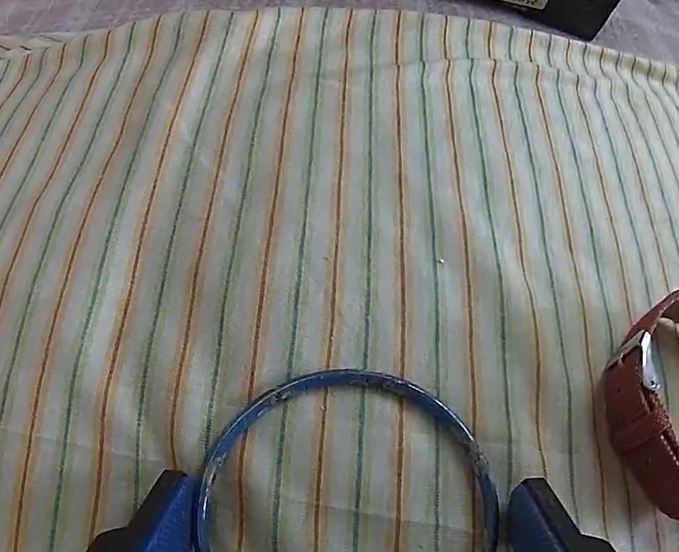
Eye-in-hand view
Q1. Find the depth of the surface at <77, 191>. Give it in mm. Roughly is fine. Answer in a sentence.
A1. The depth of the surface at <77, 191> is 146 millimeters.

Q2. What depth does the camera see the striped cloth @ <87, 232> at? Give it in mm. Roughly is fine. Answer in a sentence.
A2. The image puts the striped cloth @ <87, 232> at a depth of 139 millimeters.

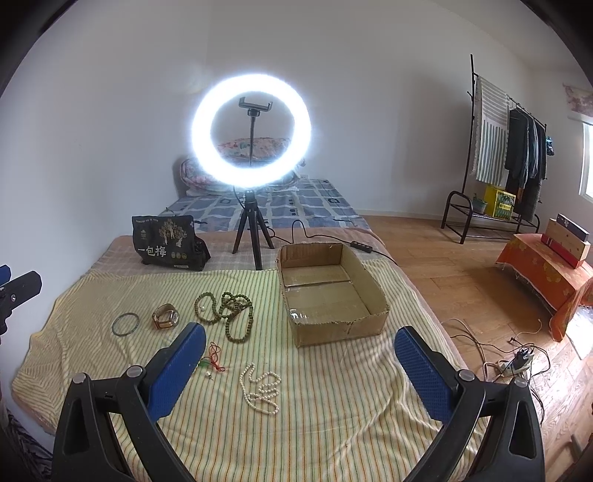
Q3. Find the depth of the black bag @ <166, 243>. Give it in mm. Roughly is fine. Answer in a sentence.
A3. The depth of the black bag @ <166, 243> is 539 millimeters.

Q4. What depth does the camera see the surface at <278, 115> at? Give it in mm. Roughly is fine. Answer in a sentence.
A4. The image puts the surface at <278, 115> at a depth of 1489 millimeters.

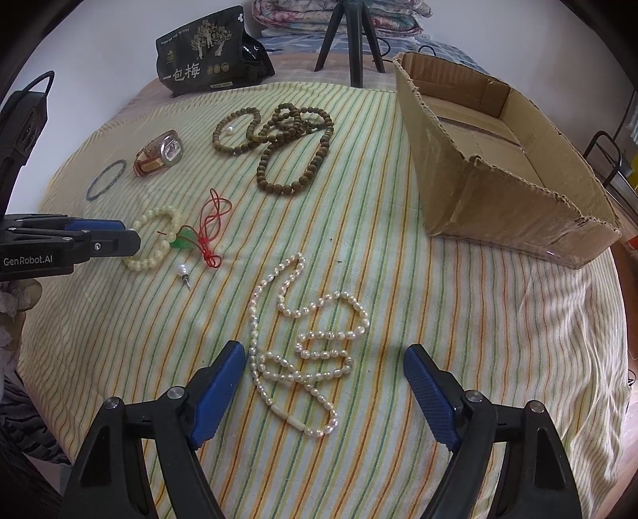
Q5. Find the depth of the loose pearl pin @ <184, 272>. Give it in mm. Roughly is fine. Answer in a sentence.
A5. The depth of the loose pearl pin @ <184, 272> is 136 millimeters.

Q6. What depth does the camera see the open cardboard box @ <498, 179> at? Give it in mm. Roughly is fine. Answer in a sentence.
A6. The image puts the open cardboard box @ <498, 179> at a depth of 80 millimeters.

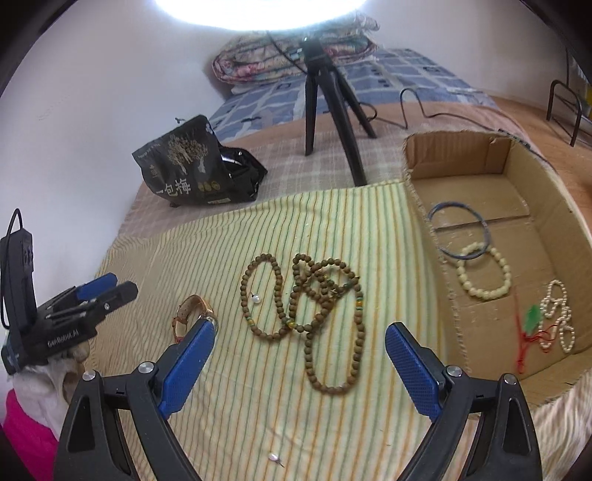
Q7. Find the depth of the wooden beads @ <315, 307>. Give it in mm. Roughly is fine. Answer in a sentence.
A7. The depth of the wooden beads @ <315, 307> is 206 millimeters.

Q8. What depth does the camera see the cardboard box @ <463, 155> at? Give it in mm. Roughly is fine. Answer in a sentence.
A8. The image puts the cardboard box @ <463, 155> at a depth of 197 millimeters.

